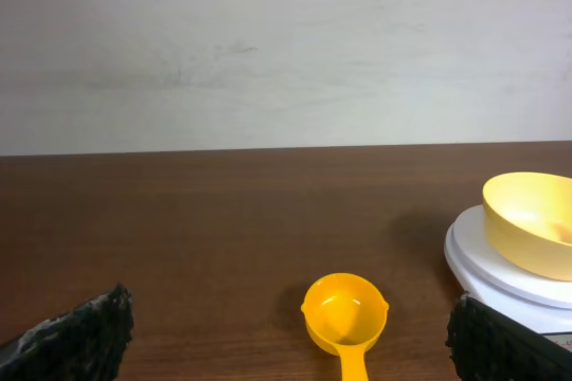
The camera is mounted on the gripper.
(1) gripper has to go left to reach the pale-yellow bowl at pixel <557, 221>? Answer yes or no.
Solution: No
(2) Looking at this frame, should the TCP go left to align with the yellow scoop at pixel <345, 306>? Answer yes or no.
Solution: No
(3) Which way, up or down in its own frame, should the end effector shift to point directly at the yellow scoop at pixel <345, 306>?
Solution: To aim directly at the yellow scoop at pixel <345, 306>, the end effector must shift, in its own frame, down.
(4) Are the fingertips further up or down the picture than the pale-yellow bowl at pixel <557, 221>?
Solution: The fingertips are further down in the picture.
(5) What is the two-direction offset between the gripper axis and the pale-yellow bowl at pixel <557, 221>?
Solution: To line the gripper up with the pale-yellow bowl at pixel <557, 221> in its own frame, it should move 10.2 inches to the right and 4.1 inches down.
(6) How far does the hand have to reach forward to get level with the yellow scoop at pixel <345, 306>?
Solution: Projected onto the approach axis, the distance from the fingertips to the yellow scoop at pixel <345, 306> comes to 5.8 inches.
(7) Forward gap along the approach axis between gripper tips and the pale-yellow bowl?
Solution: Along the tool axis, the pale-yellow bowl sits beyond the tool tip by 8.7 inches.
